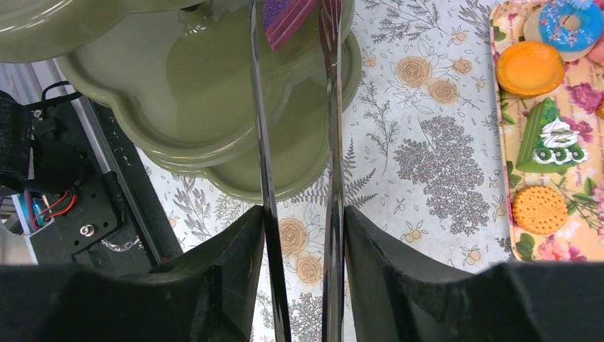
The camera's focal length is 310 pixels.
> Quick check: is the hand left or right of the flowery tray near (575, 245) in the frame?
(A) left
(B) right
A
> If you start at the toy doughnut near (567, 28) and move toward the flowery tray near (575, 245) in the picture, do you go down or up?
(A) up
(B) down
B
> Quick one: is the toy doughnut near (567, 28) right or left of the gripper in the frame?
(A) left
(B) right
B
